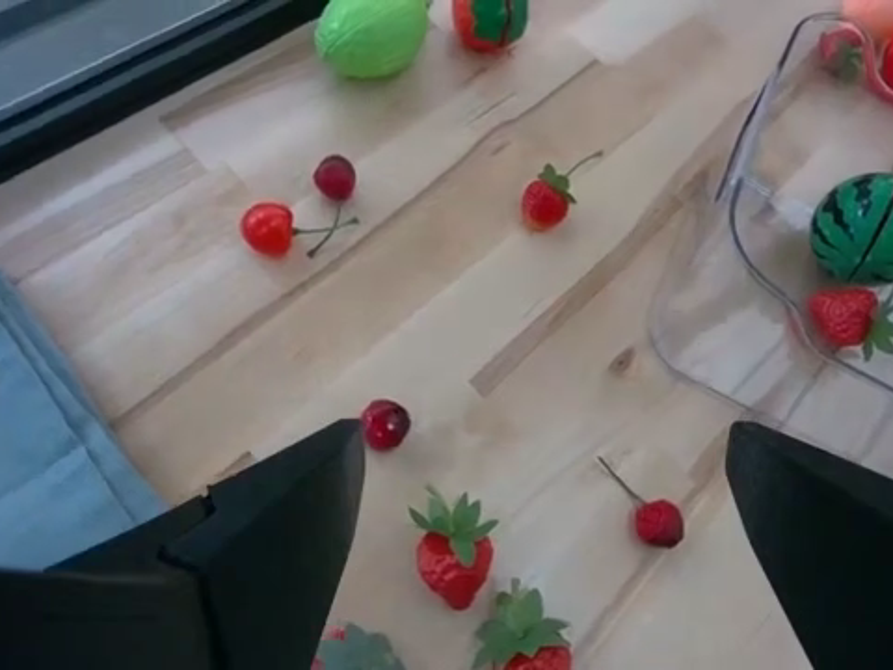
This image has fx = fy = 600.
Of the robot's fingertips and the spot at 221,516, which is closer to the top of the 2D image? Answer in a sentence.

The robot's fingertips are nearer the top of the 2D image than the spot at 221,516.

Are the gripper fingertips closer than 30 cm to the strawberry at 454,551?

yep

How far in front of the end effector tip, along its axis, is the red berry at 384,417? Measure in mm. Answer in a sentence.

Projected onto the approach axis, the distance from the fingertips to the red berry at 384,417 comes to 143 mm.

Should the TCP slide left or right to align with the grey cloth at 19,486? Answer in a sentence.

To bring the tool in line with the grey cloth at 19,486, nudge it left.

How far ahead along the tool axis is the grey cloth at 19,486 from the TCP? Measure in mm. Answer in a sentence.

The approach-axis offset between the TCP and the grey cloth at 19,486 is 106 mm.

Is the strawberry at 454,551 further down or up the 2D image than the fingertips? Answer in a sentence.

The strawberry at 454,551 is further down in the 2D image.

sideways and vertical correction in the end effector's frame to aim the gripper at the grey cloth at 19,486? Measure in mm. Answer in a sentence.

The sideways and vertical offset from the gripper's axis to the grey cloth at 19,486 is 199 mm to the left and 80 mm down.

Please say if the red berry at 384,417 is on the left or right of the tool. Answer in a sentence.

The red berry at 384,417 is positioned to the gripper's left.

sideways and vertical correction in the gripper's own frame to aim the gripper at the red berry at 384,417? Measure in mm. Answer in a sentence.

The sideways and vertical offset from the gripper's axis to the red berry at 384,417 is 59 mm to the left and 68 mm down.

